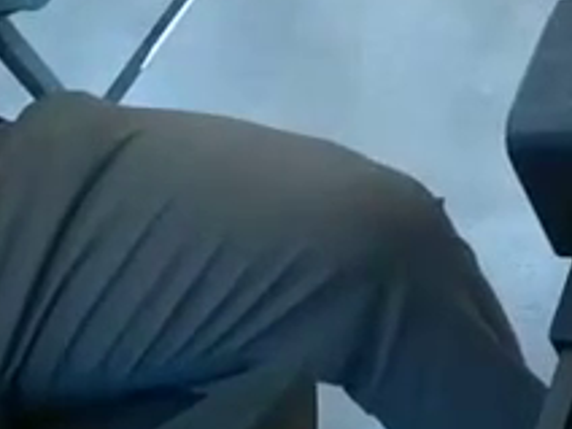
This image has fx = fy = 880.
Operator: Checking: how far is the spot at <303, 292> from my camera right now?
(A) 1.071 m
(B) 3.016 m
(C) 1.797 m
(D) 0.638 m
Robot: D
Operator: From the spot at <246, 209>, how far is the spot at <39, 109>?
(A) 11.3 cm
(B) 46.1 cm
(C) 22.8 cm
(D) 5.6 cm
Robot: C
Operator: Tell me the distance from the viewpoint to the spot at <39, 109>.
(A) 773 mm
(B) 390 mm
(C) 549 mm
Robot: A
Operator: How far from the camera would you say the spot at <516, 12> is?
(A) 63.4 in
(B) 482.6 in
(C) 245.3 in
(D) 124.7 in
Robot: A
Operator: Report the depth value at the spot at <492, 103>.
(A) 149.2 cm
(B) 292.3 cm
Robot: A
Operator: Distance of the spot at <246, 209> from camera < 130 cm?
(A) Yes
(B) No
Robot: A
